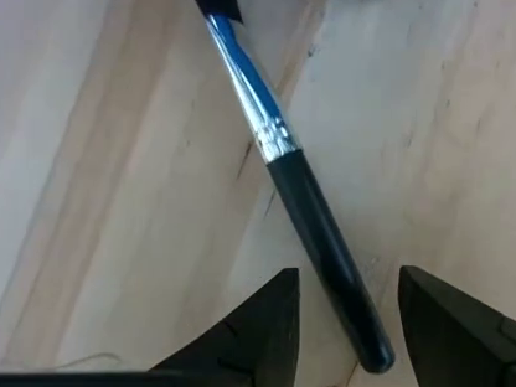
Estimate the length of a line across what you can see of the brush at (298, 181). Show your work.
Physical size ~ 1.1 cm
Opposite edges: (278, 191), (314, 175)
Size in pixels = sqrt((314 - 278)**2 + (191 - 175)**2) = 39 px
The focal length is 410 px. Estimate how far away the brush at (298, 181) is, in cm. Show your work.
Depth = focal length * physical size / size in pixels = 410 * 1.1 / 39 = 11.6 cm
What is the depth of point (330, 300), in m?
0.115
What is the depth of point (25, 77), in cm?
13.3
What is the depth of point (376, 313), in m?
0.115
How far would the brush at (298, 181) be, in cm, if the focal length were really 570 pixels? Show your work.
Depth = focal length * physical size / size in pixels = 570 * 1.1 / 39 = 16.1 cm
